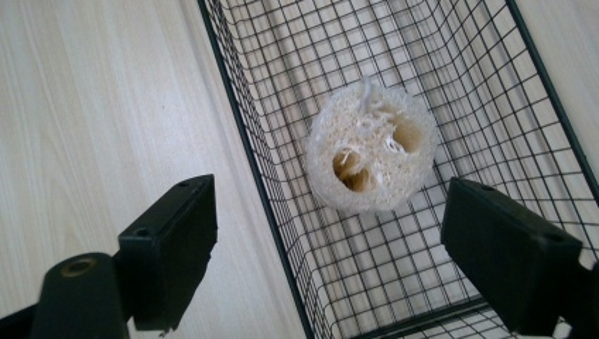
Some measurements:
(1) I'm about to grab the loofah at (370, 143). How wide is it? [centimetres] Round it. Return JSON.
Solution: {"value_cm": 6}
